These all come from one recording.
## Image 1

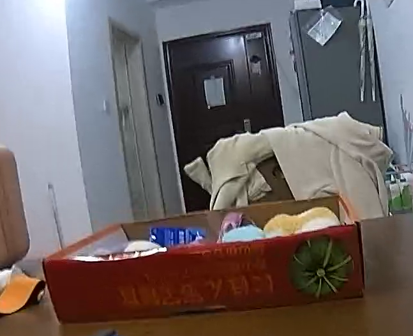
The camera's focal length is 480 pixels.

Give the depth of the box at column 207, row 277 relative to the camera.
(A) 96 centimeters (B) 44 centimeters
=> B
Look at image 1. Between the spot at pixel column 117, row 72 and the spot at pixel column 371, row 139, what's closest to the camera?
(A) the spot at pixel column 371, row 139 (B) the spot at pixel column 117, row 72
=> A
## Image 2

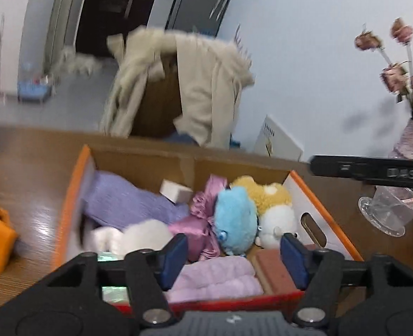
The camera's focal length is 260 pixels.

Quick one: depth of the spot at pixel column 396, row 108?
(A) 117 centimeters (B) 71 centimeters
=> B
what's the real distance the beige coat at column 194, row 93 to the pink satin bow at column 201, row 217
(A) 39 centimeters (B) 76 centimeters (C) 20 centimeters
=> B
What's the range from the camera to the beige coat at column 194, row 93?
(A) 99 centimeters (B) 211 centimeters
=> A
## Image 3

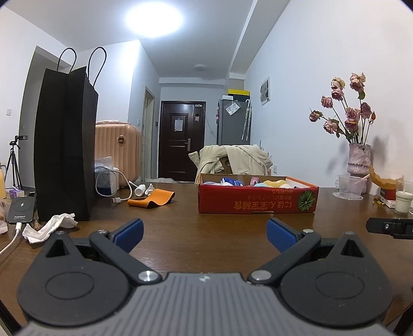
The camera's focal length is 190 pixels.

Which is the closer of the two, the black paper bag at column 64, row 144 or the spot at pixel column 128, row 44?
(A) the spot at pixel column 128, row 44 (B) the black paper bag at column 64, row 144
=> B
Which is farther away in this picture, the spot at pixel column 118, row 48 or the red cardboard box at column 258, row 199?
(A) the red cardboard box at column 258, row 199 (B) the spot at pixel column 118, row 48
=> B
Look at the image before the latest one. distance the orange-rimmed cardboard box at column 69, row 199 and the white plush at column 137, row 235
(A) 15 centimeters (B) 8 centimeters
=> B
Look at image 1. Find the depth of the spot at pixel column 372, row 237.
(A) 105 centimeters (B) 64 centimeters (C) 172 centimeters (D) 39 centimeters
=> B
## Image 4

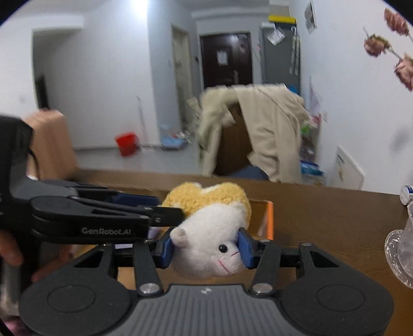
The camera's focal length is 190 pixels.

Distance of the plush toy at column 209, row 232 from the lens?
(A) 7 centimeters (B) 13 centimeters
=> B
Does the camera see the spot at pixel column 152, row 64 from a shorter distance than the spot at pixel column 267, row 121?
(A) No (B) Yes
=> A
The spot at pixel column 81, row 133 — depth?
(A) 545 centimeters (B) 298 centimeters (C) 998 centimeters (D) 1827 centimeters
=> B
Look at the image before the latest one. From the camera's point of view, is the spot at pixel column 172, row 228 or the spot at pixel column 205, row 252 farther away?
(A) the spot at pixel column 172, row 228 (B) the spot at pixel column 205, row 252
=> A
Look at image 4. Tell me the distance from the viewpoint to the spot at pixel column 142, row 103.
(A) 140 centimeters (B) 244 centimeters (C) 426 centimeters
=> B
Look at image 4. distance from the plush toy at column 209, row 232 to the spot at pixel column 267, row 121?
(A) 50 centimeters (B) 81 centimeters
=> B
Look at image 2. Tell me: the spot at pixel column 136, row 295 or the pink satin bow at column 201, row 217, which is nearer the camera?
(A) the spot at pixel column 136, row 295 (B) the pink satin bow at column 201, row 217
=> A
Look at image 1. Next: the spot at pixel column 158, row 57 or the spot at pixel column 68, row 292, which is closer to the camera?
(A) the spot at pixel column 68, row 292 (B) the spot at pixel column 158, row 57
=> A
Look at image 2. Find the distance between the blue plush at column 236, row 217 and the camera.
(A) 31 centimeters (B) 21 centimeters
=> A
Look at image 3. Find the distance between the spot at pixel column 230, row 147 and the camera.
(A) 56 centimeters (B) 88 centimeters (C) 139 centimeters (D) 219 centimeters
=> C
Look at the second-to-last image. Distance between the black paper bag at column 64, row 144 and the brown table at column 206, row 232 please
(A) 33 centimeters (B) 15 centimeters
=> A
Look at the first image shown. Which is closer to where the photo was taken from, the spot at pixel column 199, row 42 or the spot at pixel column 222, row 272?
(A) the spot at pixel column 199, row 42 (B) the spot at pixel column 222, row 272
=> B
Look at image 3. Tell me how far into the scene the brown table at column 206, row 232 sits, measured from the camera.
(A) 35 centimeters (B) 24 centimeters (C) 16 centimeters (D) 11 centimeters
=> A
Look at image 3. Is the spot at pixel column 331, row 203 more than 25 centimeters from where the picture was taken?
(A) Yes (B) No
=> A
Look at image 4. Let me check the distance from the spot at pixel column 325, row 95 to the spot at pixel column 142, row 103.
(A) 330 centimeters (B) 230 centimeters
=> B
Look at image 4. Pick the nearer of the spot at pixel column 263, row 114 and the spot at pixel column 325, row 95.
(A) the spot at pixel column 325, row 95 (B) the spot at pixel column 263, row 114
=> B
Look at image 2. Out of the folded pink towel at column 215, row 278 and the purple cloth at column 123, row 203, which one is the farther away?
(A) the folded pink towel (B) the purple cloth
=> B
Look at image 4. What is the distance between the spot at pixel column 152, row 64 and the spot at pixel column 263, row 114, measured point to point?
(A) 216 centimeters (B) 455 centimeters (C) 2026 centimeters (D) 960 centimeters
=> A
